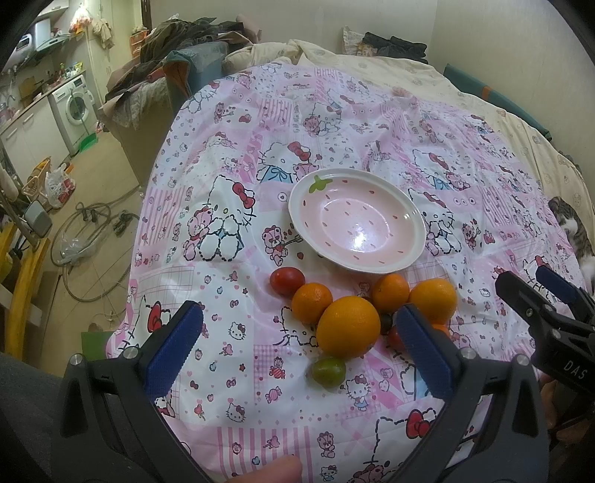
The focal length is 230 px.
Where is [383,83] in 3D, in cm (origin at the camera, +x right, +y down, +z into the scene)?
(37.7, -69.3, 80.0)

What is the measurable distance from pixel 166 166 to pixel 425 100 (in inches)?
38.23

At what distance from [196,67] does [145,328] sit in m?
0.498

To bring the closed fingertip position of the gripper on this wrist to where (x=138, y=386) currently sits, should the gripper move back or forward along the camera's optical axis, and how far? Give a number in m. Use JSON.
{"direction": "back", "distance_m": 0.086}

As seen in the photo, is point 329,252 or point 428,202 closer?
point 329,252

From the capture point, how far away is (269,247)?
0.900 ft

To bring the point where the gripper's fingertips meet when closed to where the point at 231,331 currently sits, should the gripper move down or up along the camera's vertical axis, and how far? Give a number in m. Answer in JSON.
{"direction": "down", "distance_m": 0.055}

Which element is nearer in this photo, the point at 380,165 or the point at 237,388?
the point at 237,388

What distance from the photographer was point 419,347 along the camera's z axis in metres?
0.079

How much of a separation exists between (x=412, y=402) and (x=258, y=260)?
0.754 ft

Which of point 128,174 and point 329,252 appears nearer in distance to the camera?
point 329,252

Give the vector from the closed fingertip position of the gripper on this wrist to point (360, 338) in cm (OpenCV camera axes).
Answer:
(5.4, 5.4, 5.4)

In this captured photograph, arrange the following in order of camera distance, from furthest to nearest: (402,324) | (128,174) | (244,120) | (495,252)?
(128,174), (244,120), (495,252), (402,324)

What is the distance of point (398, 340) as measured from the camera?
8.10 inches

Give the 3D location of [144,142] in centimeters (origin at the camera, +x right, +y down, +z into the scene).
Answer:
(-55.7, -34.8, 63.3)

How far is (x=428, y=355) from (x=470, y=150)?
2.245 ft

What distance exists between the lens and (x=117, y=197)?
0.995 m

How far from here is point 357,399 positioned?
17.2 centimetres

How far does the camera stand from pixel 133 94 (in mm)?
481

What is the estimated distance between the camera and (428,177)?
39.7 centimetres

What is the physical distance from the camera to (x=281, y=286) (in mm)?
233

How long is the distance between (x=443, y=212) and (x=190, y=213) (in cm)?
39.6

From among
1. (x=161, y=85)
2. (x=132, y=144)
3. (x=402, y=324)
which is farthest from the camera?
(x=132, y=144)

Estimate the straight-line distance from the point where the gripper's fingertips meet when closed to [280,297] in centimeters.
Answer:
11.6

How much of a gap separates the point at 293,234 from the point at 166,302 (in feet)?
0.576

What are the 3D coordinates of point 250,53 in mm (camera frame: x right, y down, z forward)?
(-186, -709, 652)

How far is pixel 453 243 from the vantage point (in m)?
0.295
